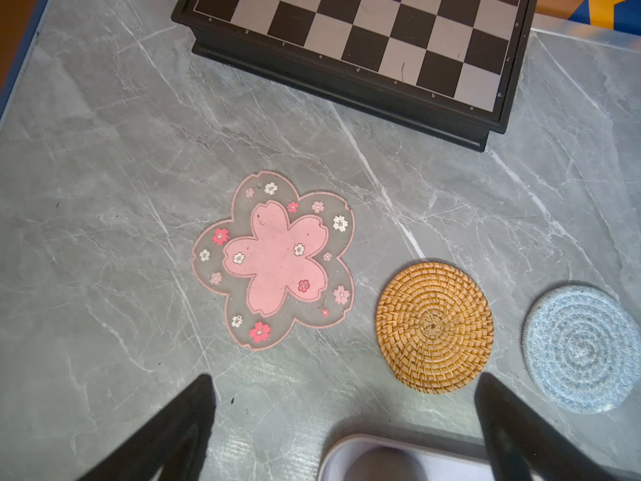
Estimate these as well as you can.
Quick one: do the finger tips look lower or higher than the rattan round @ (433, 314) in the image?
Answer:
Lower.
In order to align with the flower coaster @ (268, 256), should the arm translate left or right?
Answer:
Left.
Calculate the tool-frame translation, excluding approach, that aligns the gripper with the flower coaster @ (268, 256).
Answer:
Left 2.9 inches; down 1.7 inches.
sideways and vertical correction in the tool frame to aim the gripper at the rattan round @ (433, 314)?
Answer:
Right 3.1 inches; down 3.3 inches.
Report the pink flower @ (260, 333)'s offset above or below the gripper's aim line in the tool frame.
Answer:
Down 3.7 inches.
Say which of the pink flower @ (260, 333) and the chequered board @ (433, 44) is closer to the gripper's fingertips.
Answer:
The pink flower.
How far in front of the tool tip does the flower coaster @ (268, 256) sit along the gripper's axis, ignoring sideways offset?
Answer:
6.2 inches.
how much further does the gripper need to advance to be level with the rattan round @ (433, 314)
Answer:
5.0 inches.
